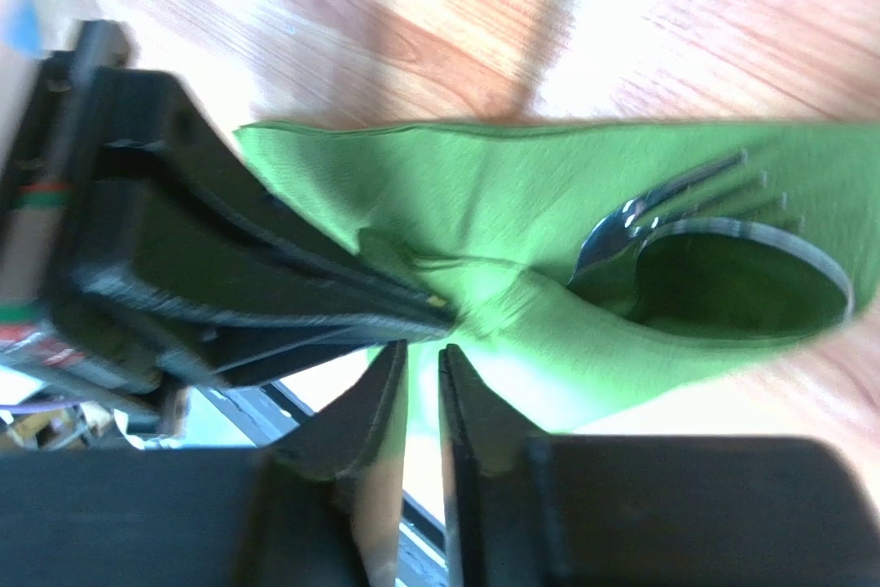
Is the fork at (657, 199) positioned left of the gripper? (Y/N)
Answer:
N.
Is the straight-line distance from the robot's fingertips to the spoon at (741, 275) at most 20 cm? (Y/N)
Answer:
Y.
